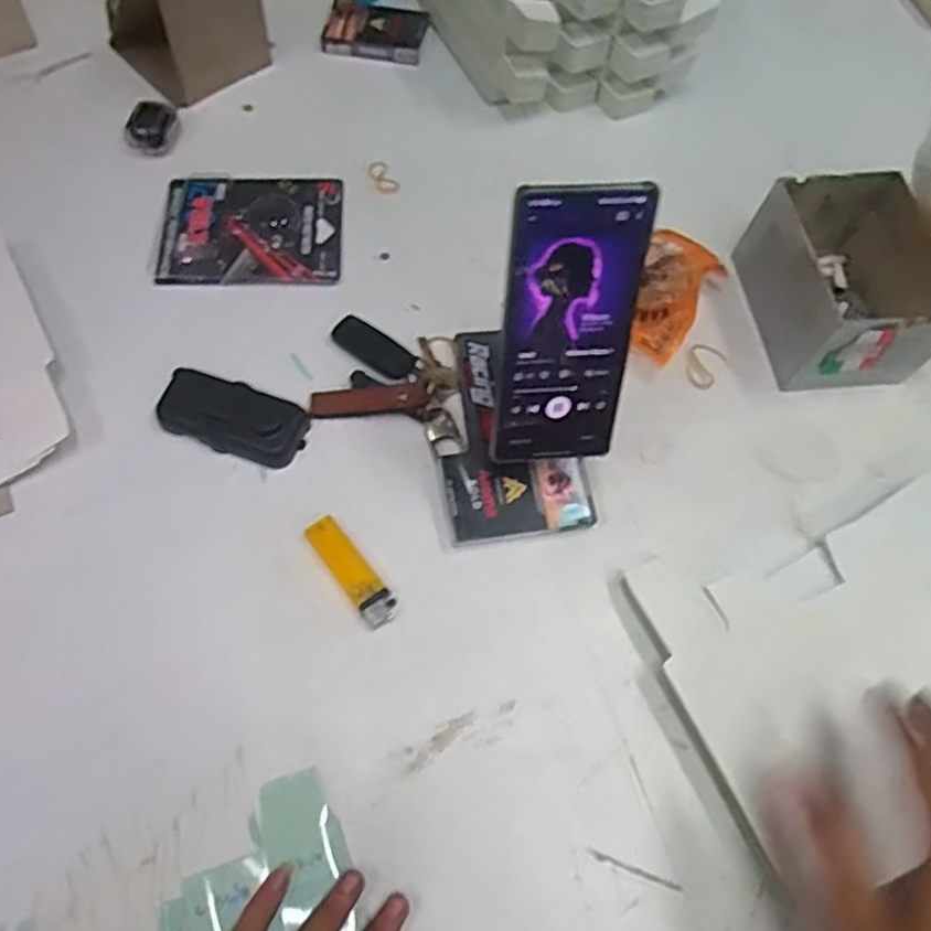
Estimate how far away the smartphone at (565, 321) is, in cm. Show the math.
Opposite edges: (588, 184), (559, 457)
Real size across the view ~ 15.6 cm
Apparent size = sqrt((588 - 559)**2 + (457 - 184)**2) = 275 px
Focal length ~ 720 px
Depth = focal length * real size / apparent size = 720 * 15.6 / 275 = 40.8 cm
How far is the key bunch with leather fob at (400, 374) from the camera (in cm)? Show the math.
Opposite edges: (308, 404), (467, 443)
Real size across the view ~ 12.1 cm
Apparent size = sqrt((467 - 308)**2 + (443 - 404)**2) = 164 px
Depth = focal length * real size / apparent size = 720 * 12.1 / 164 = 53.1 cm
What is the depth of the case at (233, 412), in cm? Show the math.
Opposite edges: (164, 391), (304, 446)
Real size across the view ~ 10.8 cm
Apparent size = sqrt((304 - 164)**2 + (446 - 391)**2) = 150 px
Depth = focal length * real size / apparent size = 720 * 10.8 / 150 = 51.8 cm
